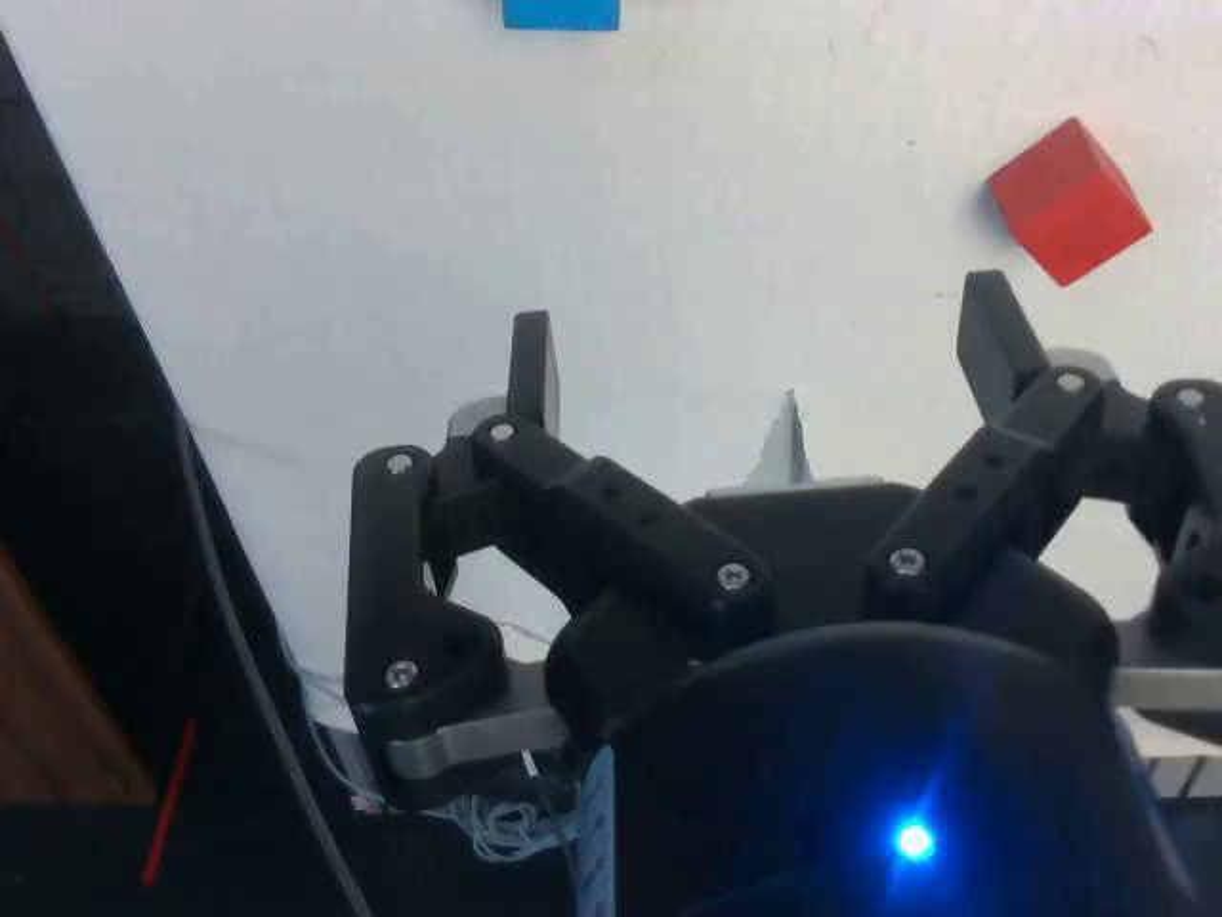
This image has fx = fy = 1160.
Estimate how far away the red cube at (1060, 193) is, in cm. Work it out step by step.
True span ≈ 6.6 cm
Opposite edges: (1030, 148), (1104, 259)
Span in the image = √((1104 − 1030)² + (259 − 148)²) = 133 px
Distance from the camera = focal length × true span / span in the image = 1160 × 6.6 / 133 = 57.6 cm
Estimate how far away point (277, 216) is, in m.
0.616
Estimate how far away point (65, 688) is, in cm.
110.9
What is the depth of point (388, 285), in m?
0.648
